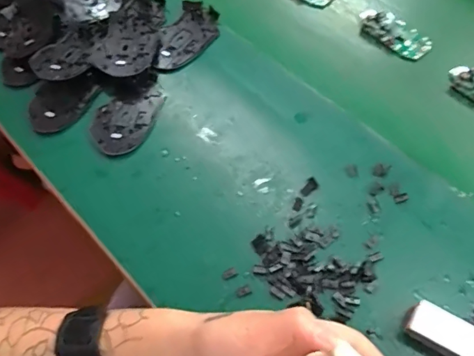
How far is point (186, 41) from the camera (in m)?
0.579
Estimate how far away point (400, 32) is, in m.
0.569
